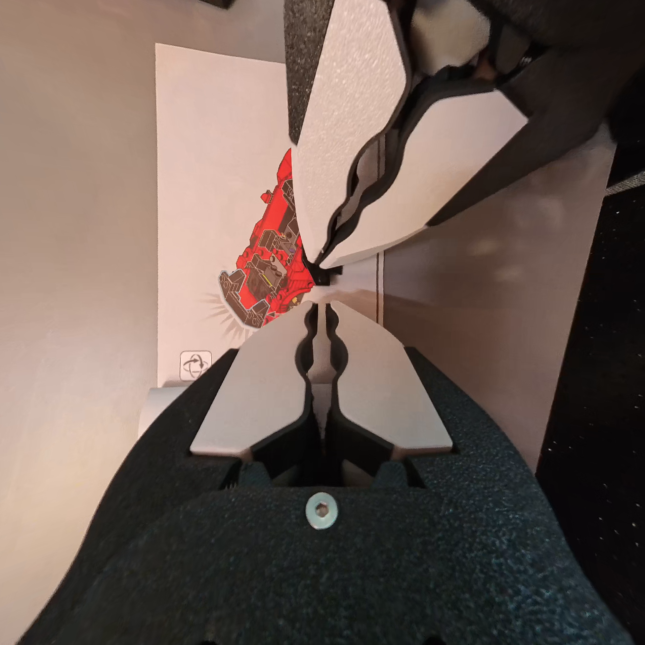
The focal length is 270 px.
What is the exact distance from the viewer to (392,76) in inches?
3.02

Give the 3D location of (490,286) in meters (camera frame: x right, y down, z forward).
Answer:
(0.108, -0.023, 0.174)

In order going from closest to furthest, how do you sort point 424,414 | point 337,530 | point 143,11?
point 337,530 < point 424,414 < point 143,11

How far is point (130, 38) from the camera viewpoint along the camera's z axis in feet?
0.46

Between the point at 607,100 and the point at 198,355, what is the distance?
18.1cm

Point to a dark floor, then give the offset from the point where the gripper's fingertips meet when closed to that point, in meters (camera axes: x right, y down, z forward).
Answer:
(614,348), offset (0.184, 0.025, 0.026)

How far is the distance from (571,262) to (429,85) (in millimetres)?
165

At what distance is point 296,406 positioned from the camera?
7.4cm

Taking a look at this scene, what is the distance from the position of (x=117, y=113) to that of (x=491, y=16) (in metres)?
0.17

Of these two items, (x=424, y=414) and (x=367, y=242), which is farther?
(x=367, y=242)

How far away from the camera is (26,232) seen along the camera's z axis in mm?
136

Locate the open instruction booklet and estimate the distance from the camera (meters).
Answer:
(209, 175), 0.149 meters

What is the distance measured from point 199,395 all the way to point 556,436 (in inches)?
8.72

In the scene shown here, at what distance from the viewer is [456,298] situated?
17.1 centimetres

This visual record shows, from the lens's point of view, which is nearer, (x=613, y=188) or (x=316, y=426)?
(x=316, y=426)

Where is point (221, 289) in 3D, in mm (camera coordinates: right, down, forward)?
(-56, -18, 151)

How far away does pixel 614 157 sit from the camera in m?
0.19

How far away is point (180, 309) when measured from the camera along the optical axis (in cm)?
14.8

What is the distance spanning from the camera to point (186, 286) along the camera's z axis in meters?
0.15
